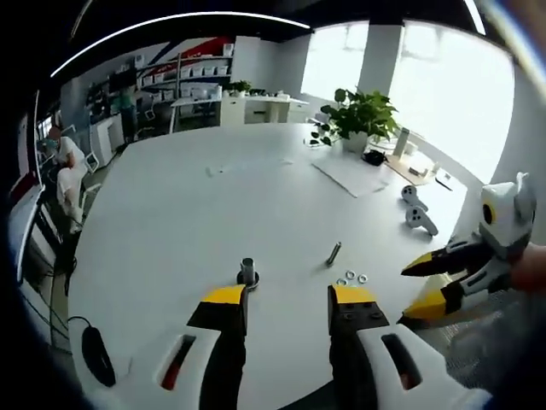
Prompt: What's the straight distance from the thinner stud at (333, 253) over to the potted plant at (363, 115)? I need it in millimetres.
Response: Estimated: 726 mm.

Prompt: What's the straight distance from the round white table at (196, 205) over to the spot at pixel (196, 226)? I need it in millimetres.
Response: Estimated: 75 mm.

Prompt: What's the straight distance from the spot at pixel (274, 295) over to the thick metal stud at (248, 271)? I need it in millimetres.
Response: Estimated: 70 mm.

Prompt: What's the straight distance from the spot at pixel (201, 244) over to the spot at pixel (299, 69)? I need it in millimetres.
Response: Estimated: 4917 mm.

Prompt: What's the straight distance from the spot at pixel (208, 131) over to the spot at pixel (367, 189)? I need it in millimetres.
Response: Estimated: 876 mm.

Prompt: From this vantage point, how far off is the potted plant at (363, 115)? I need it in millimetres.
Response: Around 726 mm.

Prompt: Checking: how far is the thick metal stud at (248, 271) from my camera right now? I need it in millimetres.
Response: Roughly 240 mm.

